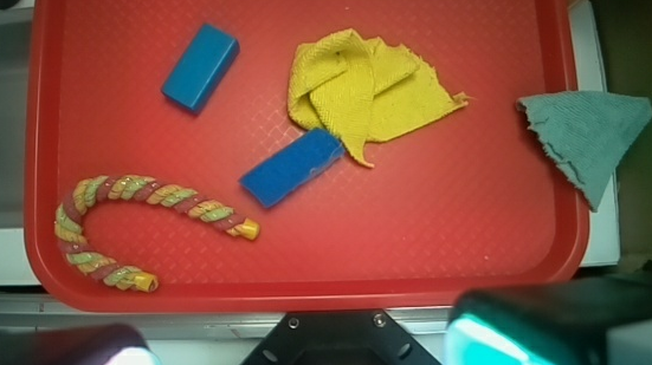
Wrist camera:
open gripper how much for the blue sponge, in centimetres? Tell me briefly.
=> Roughly 2.9 cm.
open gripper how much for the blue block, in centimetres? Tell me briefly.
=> Roughly 3.2 cm.
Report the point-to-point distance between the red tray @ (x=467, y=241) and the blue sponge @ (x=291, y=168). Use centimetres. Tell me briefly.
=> Looks like 14.1 cm.
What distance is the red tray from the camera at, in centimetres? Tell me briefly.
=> Around 28.7 cm.
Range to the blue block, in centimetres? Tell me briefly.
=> Depth: 27.7 cm.
